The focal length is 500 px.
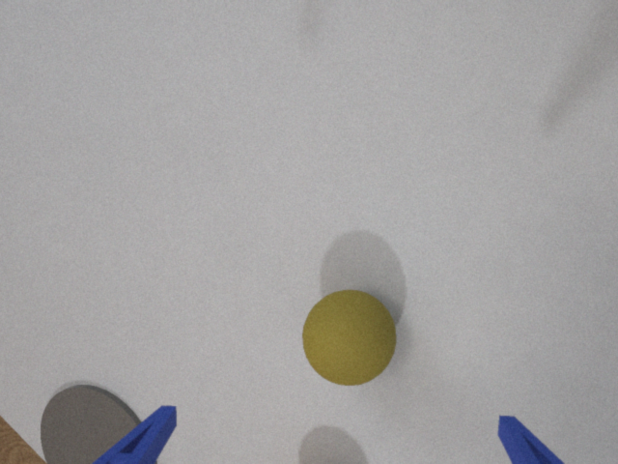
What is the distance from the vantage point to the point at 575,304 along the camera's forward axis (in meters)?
0.21

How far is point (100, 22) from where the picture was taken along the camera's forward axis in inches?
10.93

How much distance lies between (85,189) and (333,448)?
20.4 centimetres

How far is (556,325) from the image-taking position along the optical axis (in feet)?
0.69

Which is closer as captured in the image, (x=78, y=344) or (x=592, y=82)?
(x=592, y=82)

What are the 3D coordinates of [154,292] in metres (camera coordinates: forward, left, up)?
(0.296, 0.089, -0.035)

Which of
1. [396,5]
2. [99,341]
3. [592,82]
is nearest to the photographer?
[592,82]

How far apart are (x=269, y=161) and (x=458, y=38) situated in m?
0.10

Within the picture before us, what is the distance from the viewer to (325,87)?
0.766 feet

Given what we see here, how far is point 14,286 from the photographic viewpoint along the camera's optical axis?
0.34 metres

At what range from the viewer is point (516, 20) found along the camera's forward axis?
0.644ft

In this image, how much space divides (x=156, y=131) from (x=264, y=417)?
16.7 centimetres

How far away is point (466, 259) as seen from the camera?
8.70 inches

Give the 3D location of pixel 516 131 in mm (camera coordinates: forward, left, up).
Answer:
(204, -87, 42)

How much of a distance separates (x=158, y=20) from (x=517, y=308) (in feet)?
0.74

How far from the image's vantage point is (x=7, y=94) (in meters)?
0.31

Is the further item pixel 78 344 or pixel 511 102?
pixel 78 344

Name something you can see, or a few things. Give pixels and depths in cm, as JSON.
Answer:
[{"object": "coaster", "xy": [84, 424], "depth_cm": 33.3}, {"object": "ball", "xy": [349, 337], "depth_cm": 20.6}]
